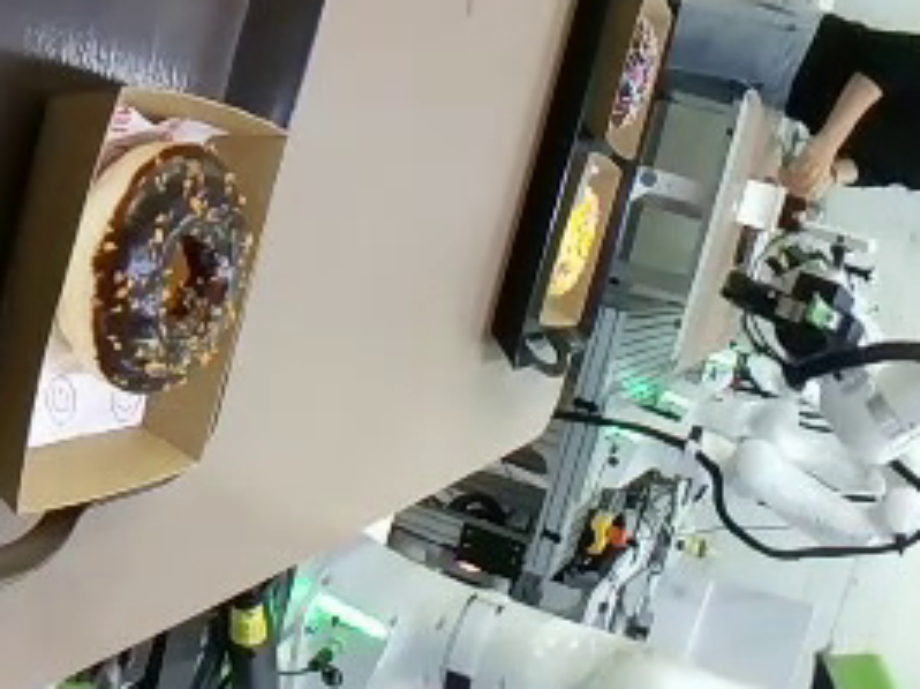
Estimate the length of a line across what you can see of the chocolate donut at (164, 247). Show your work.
Real size ≈ 9.0 cm
Opposite edges: (128, 390), (189, 145)
Size in pixels = √((189 - 128)² + (390 - 145)²) = 252 px
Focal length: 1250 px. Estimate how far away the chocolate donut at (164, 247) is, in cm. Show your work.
Depth = focal length · real size / size in pixels = 1250 · 9.0 / 252 = 44.6 cm
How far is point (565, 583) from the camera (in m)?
2.844
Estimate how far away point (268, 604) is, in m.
1.025
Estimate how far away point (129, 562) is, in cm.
54.1
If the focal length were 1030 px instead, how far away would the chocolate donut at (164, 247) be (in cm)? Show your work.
Depth = focal length · real size / size in pixels = 1030 · 9.0 / 252 = 36.8 cm
